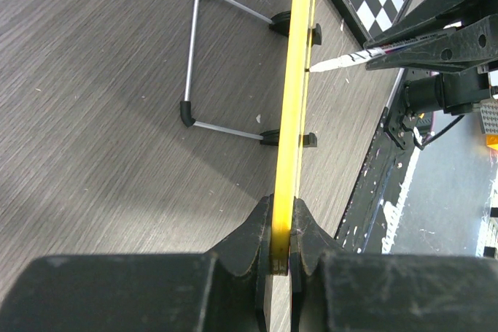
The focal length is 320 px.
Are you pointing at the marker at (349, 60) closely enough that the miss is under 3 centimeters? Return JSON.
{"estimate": false}

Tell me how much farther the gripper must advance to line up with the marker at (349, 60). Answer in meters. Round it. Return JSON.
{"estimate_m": 0.17}

